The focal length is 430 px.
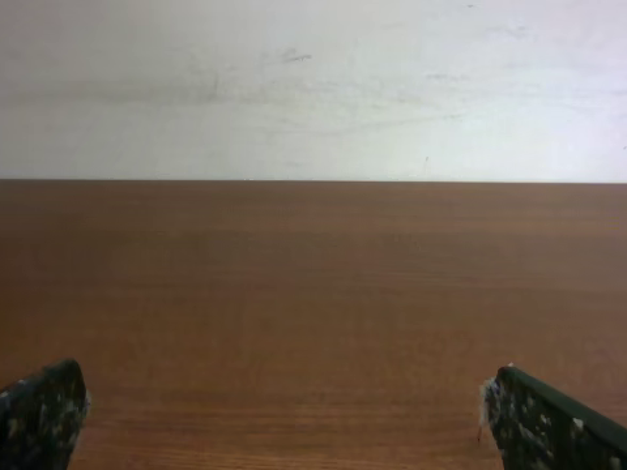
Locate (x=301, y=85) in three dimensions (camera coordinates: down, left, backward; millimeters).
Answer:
(-197, 17, -559)

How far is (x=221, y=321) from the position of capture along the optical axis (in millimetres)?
360

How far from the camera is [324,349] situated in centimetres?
33.4

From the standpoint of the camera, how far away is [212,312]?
370 millimetres

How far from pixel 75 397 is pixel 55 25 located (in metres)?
0.603

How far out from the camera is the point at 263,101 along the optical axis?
570 mm

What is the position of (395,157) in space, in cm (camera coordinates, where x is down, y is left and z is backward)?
(-11.0, -11.4, -60.5)

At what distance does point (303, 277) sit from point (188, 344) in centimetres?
12.9

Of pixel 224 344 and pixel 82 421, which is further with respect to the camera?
pixel 224 344

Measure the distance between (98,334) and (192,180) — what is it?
0.324m

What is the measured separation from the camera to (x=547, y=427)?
3.10 inches

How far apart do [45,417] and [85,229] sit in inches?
18.85

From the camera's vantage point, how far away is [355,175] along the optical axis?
621 millimetres

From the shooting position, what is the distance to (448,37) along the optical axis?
527mm

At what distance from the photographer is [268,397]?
11.58 inches

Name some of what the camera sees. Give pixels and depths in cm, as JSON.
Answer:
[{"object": "plain white wall", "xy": [335, 92], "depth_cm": 56.2}]

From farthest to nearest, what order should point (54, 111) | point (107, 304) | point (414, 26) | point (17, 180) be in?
1. point (17, 180)
2. point (54, 111)
3. point (414, 26)
4. point (107, 304)

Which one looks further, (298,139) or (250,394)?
(298,139)
